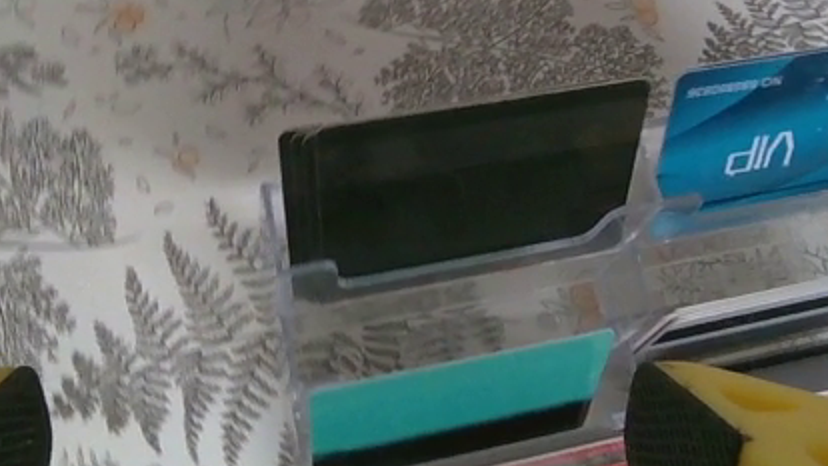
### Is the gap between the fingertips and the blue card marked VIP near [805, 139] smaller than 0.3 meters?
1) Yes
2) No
1)

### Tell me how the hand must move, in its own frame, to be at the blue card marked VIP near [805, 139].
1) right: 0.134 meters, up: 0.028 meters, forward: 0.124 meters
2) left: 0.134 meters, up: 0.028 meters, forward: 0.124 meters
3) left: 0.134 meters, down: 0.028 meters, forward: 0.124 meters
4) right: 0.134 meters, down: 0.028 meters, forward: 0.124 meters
4)

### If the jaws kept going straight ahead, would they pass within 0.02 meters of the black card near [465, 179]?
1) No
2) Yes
1)

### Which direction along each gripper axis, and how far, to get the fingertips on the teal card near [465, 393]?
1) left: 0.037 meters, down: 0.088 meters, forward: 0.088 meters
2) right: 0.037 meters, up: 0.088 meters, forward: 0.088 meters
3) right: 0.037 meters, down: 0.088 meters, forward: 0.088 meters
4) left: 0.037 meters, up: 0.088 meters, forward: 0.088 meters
3)

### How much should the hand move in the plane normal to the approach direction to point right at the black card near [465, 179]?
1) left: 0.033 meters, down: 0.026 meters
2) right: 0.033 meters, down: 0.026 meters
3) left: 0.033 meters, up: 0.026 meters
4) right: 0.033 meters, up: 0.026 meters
2)

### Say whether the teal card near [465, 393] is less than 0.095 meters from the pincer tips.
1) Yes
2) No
2)

